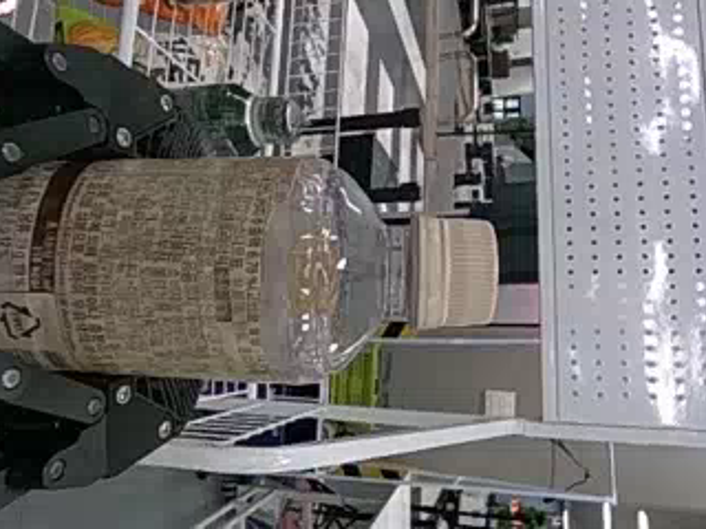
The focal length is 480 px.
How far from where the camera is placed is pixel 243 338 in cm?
10.3

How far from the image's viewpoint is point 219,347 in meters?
0.105

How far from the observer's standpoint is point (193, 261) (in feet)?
0.334

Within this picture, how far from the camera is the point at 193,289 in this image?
102 millimetres

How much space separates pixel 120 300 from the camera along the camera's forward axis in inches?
4.11

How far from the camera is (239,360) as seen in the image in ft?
0.349
